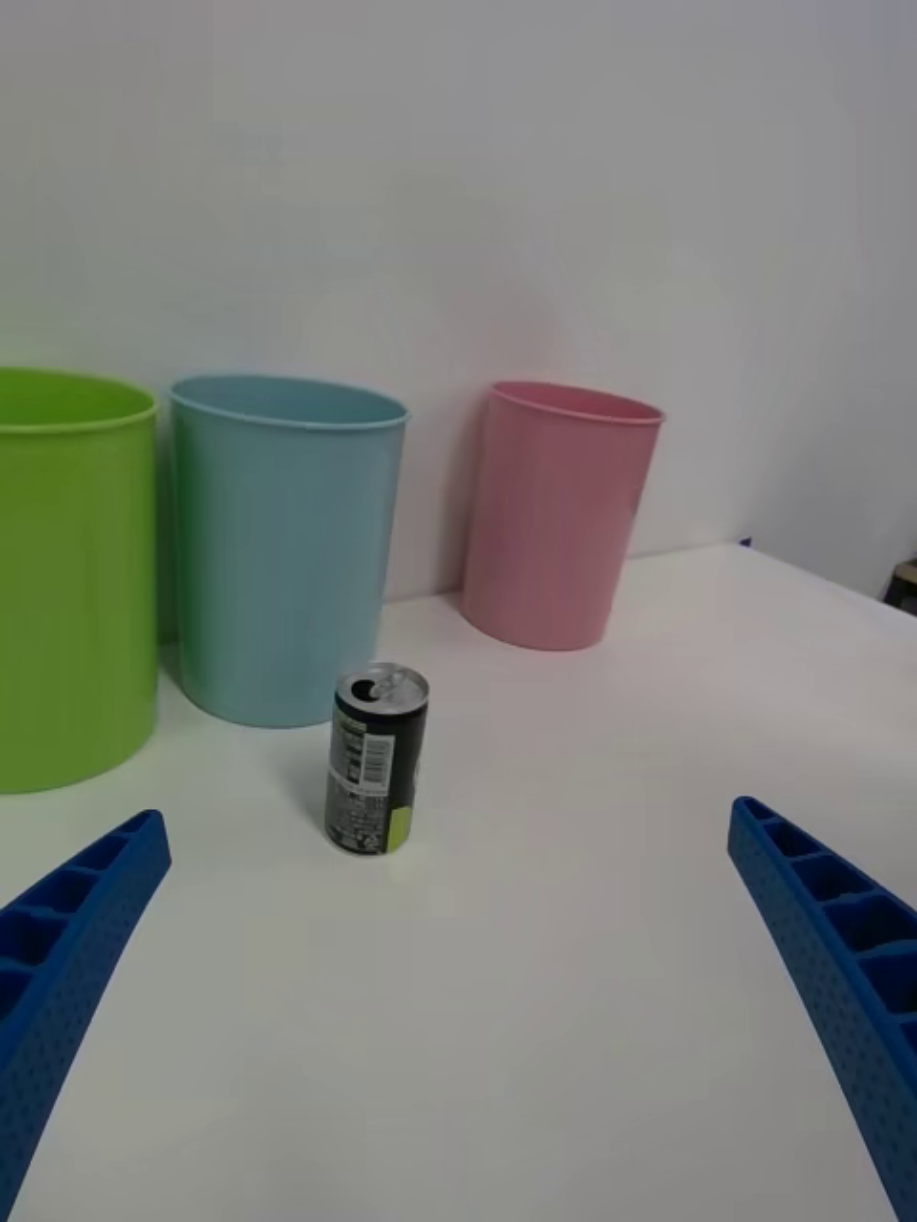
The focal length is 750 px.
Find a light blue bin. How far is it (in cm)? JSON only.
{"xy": [285, 520], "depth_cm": 47.2}
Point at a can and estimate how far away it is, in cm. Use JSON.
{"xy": [377, 728], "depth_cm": 40.0}
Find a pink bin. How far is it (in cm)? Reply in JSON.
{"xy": [558, 493], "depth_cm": 64.7}
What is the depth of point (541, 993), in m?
0.37
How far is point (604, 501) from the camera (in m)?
0.65
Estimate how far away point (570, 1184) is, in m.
0.29
